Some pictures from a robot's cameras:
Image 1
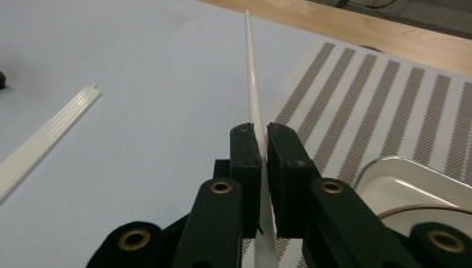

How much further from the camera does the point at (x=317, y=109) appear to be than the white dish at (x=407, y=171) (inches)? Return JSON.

{"value_in": 2.1}

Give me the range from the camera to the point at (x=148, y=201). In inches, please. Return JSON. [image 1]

{"value_in": 8.3}

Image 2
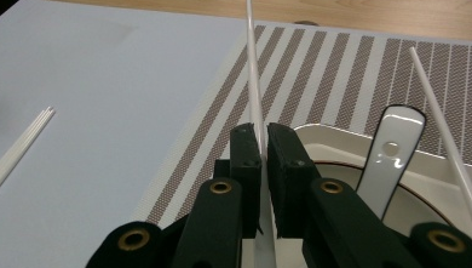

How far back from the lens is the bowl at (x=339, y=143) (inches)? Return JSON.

{"value_in": 7.6}

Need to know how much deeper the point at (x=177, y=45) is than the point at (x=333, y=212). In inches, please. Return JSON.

{"value_in": 9.9}

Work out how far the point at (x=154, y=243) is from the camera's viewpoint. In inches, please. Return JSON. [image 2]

{"value_in": 2.2}

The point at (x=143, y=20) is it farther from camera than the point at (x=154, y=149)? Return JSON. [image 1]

{"value": true}

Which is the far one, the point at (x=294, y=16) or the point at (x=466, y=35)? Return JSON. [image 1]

{"value": "point at (x=466, y=35)"}

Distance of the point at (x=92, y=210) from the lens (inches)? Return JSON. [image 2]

{"value_in": 8.9}

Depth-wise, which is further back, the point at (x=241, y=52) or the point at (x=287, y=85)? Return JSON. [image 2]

{"value": "point at (x=241, y=52)"}

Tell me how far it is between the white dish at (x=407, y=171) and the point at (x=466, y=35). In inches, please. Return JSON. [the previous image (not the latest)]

{"value_in": 57.6}

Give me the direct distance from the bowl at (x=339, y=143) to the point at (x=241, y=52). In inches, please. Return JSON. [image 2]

{"value_in": 5.8}

